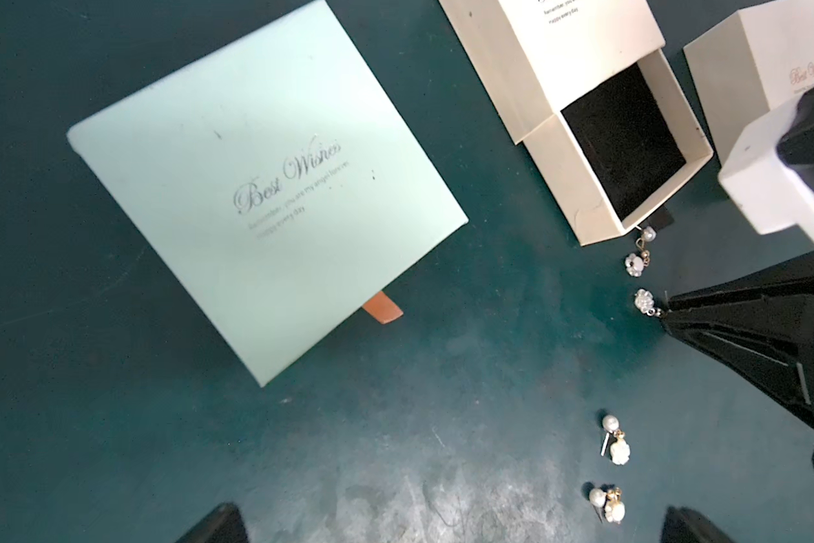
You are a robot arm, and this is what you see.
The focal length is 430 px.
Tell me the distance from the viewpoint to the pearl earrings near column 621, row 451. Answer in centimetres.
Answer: about 22.2cm
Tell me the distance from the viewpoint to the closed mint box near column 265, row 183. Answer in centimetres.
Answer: about 13.8cm
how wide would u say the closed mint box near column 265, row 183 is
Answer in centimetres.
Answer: about 8.9cm
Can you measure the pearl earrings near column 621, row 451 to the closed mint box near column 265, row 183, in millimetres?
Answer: about 200mm
